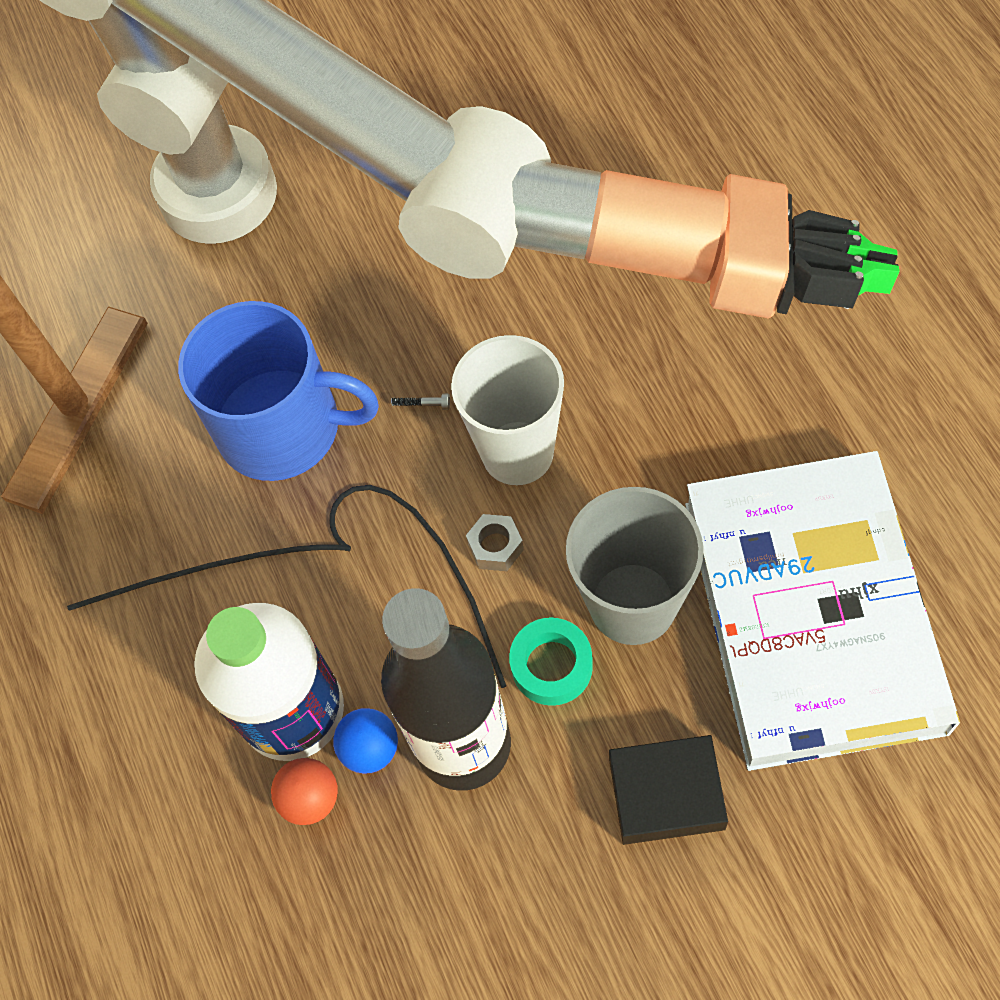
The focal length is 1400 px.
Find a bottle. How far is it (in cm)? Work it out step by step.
Location: (269, 680)
Endpoints: (227, 719), (312, 641)
Size in pixels = √((312 − 227)² + (719 − 641)²) = 115 px
True size ≈ 6.4 cm
Distance = focal length × true size / size in pixels = 1400 × 6.4 / 115 = 77.9 cm
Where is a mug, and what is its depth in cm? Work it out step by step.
Location: (257, 376)
Endpoints: (210, 315), (323, 456)
Size in pixels = √((323 − 210)² + (456 − 315)²) = 181 px
True size ≈ 12.1 cm
Distance = focal length × true size / size in pixels = 1400 × 12.1 / 181 = 93.6 cm
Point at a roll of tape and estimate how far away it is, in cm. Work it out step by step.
Location: (542, 636)
Endpoints: (547, 618), (554, 704)
Size in pixels = √((554 − 547)² + (704 − 618)²) = 86 px
True size ≈ 5.5 cm
Distance = focal length × true size / size in pixels = 1400 × 5.5 / 86 = 89.5 cm
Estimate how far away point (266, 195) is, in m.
1.03
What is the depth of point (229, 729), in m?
0.89
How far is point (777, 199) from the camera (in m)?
0.83
